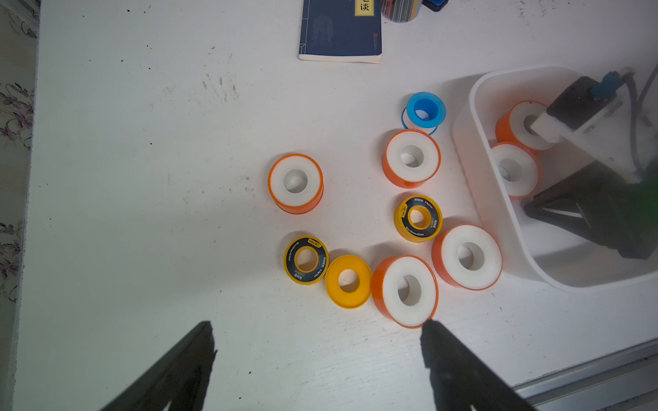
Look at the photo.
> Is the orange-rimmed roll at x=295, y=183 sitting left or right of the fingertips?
left
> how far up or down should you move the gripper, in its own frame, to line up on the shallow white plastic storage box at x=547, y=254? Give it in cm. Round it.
down: 10 cm
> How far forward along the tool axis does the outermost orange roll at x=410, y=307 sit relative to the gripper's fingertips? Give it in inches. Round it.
4 in
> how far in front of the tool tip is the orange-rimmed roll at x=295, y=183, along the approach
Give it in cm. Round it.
23 cm
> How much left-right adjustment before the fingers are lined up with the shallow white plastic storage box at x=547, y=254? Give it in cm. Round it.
right: 28 cm
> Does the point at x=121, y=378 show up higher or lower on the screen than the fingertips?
lower
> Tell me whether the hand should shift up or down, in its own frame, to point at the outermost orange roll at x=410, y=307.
down
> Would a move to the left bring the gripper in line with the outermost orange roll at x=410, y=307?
no
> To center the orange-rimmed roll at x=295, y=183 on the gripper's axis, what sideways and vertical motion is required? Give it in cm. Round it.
left: 4 cm, then down: 3 cm
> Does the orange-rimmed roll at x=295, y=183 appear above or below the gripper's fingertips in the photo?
above
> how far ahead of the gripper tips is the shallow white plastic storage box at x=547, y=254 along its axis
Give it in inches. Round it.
7 in
